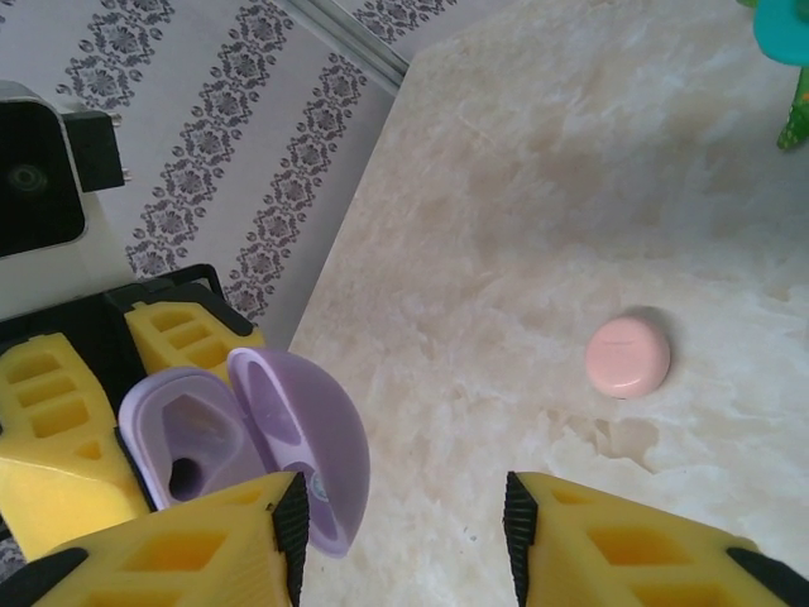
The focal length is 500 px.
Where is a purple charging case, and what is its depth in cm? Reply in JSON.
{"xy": [200, 436], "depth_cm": 9.9}
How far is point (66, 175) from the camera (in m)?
0.14
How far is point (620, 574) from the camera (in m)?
0.06
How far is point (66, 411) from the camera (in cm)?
11.0
